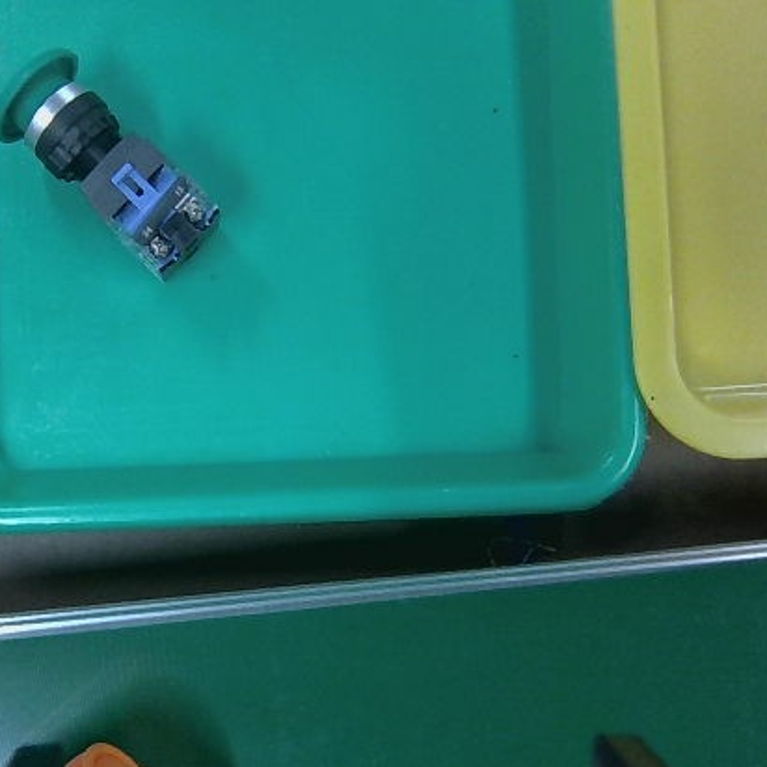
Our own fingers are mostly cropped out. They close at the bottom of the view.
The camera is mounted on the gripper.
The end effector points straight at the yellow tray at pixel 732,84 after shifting 6 inches right and 7 inches up.
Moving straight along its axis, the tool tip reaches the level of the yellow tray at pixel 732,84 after 7 inches.
